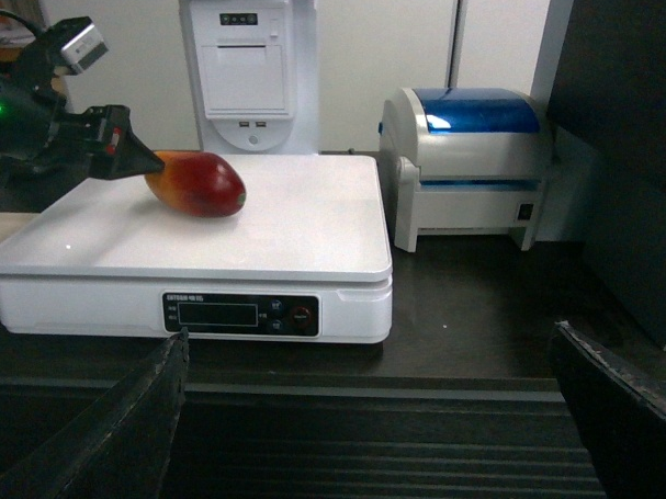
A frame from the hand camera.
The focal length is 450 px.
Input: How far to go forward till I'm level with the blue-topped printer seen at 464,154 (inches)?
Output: 15.6 inches
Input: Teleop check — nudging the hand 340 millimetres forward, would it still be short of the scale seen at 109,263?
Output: no
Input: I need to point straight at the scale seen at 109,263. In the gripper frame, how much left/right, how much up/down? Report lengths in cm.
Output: left: 19.3 centimetres, then down: 12.7 centimetres
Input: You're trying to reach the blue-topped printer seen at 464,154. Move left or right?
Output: right
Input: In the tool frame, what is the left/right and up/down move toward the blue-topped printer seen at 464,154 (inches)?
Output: right: 5.4 inches, then down: 3.3 inches
